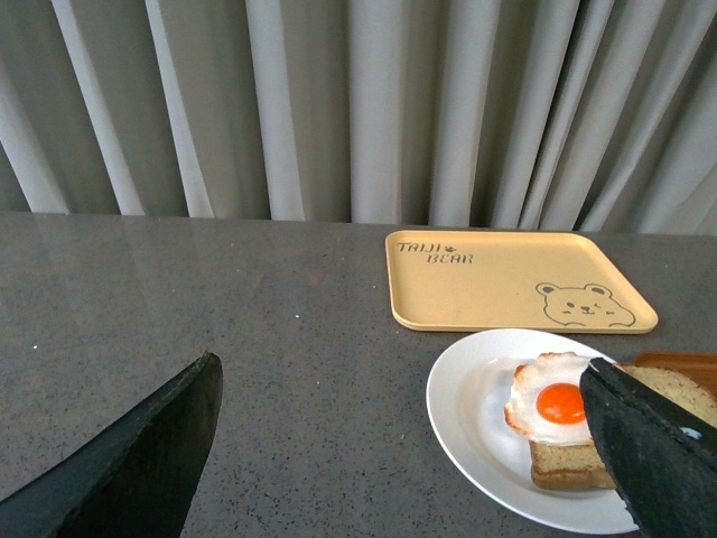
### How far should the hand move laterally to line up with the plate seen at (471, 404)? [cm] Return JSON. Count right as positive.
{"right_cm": 9.1}

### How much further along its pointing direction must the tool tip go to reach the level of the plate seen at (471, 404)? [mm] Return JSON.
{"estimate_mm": 206}

